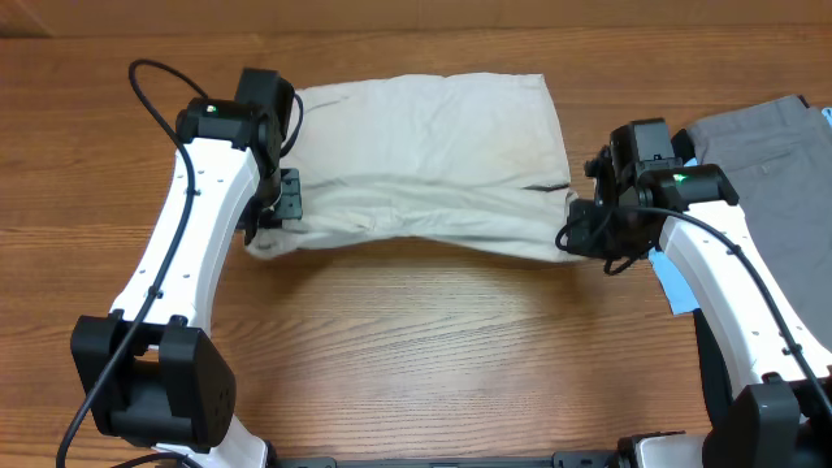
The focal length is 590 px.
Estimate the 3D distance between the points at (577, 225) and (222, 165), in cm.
42.6
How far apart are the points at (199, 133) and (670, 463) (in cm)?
56.7
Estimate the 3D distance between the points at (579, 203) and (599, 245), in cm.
5.7
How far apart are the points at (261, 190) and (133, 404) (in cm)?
25.9
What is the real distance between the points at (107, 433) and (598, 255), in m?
0.553
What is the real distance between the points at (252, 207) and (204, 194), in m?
0.182
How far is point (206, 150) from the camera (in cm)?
52.0
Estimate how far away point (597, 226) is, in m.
0.714
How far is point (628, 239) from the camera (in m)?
0.673
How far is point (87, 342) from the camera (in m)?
0.418
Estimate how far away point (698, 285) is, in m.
0.521
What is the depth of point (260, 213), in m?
0.697
